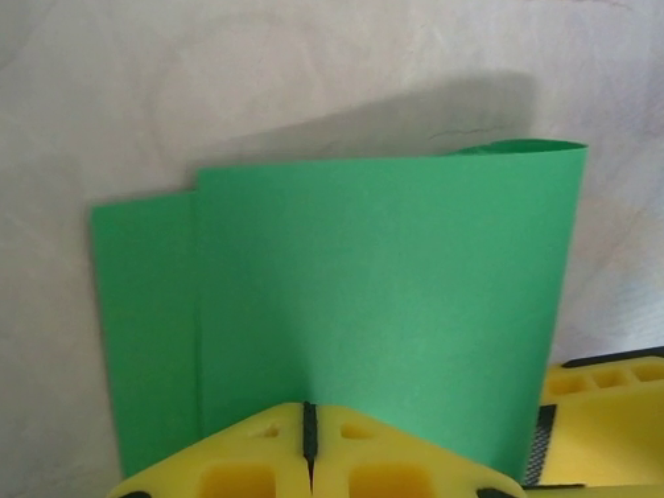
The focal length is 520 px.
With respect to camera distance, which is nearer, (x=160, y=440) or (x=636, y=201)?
(x=160, y=440)

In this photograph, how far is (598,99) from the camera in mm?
137

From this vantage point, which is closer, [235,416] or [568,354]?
[235,416]

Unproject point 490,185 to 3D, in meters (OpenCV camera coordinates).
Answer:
(0.030, -0.012, 0.098)

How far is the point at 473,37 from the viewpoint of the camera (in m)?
0.10

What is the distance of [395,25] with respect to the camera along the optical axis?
8.5 centimetres

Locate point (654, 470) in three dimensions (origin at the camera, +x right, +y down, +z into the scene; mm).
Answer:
(90, 62, 149)

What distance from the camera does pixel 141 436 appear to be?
3.09 inches

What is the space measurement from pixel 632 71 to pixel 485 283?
0.09 meters

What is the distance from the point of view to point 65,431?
71 millimetres

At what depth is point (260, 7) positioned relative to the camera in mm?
69

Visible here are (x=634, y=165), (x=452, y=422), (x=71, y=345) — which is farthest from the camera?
(x=634, y=165)

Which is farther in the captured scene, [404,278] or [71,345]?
[404,278]

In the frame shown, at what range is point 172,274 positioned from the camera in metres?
0.07

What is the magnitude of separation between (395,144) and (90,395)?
2.54 inches

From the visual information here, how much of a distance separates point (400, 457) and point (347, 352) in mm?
25

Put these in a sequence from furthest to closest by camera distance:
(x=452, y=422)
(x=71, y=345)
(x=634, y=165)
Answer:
1. (x=634, y=165)
2. (x=452, y=422)
3. (x=71, y=345)

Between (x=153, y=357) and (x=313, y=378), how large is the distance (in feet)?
0.10

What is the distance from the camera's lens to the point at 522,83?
0.11m

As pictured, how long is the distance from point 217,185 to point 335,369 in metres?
0.04

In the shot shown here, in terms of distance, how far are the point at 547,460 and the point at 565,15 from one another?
0.12 m

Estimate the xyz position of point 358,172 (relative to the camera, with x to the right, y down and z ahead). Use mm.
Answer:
(4, -12, 84)

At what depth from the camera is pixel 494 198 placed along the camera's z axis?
10.0 cm
